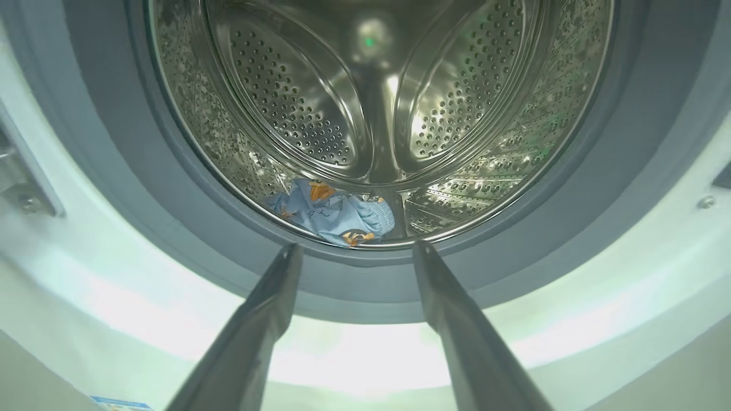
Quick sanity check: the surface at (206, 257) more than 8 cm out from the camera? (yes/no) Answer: yes
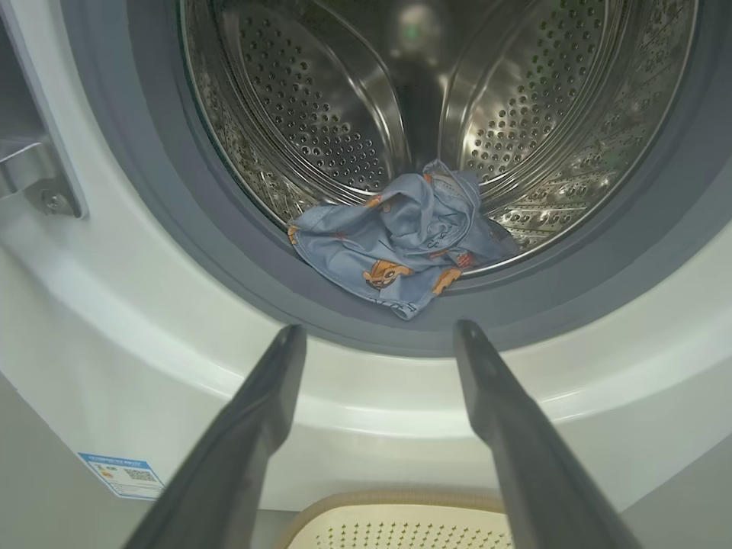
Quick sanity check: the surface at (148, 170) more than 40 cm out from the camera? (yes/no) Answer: no
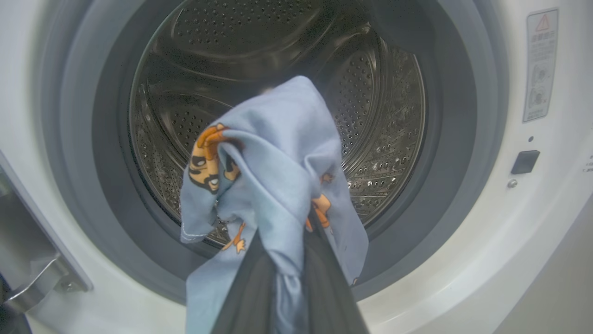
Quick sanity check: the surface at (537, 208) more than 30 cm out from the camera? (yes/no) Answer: no
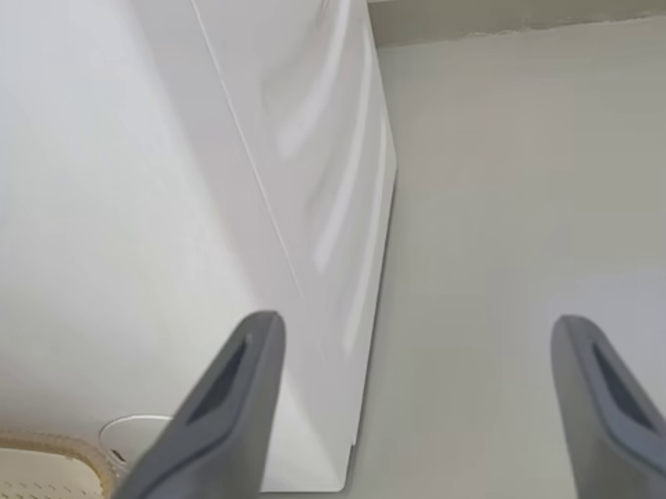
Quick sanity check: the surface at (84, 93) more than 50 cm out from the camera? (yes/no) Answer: no
